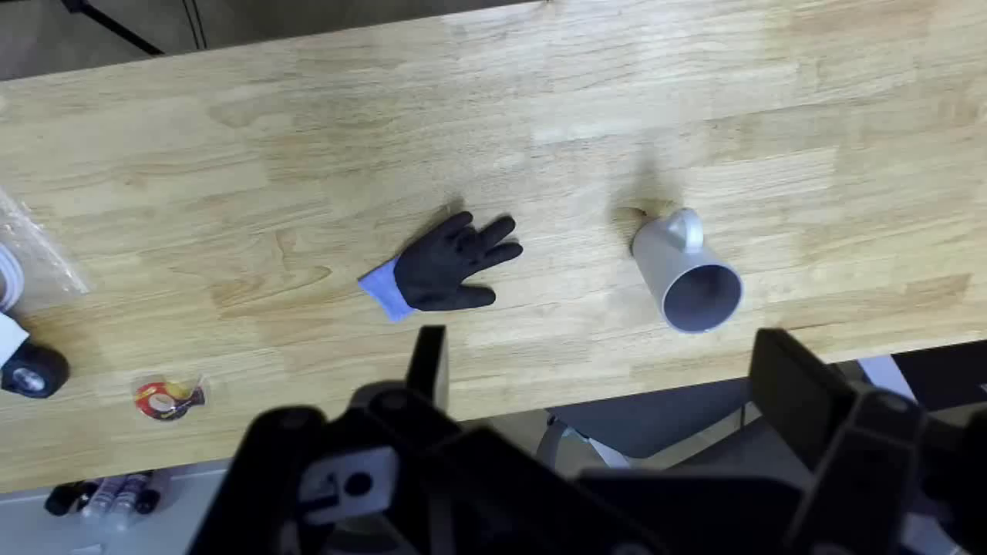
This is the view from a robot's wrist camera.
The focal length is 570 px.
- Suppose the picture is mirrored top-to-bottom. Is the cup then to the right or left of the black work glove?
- right
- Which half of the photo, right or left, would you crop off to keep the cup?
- left
